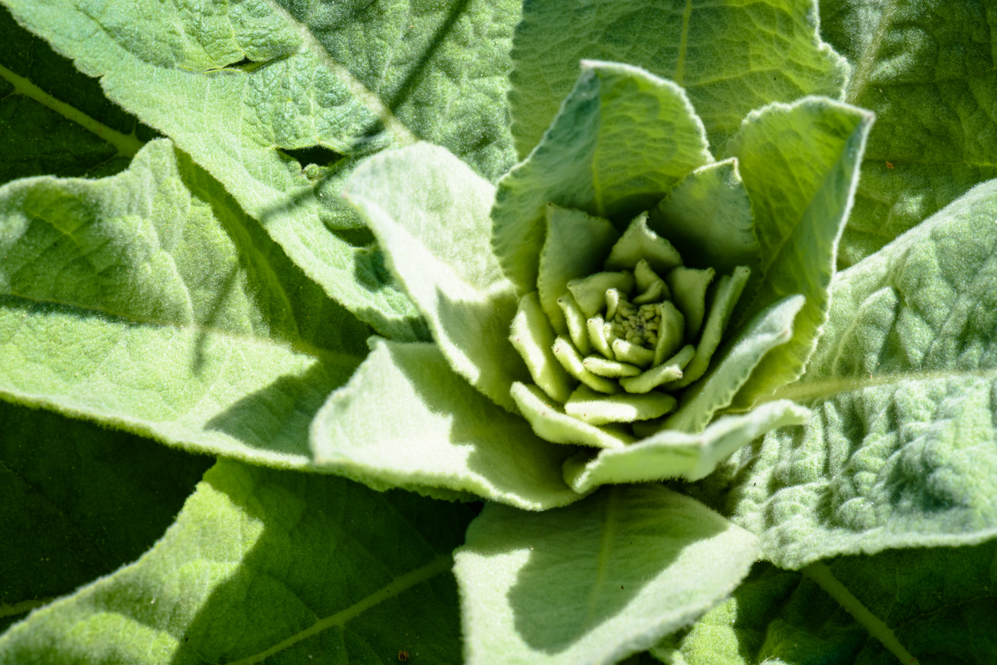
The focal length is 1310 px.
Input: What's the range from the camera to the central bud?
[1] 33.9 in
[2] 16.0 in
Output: 2
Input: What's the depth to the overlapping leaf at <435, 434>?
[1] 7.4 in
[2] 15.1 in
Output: 2
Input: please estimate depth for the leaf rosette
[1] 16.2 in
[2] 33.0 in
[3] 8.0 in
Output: 1
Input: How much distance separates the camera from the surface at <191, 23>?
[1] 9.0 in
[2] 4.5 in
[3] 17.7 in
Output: 3
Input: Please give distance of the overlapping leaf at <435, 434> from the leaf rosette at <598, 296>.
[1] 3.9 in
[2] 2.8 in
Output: 2
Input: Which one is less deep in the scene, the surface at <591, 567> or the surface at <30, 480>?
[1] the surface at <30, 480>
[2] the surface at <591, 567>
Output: 2
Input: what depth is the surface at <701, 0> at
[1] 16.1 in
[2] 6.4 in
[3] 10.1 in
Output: 1
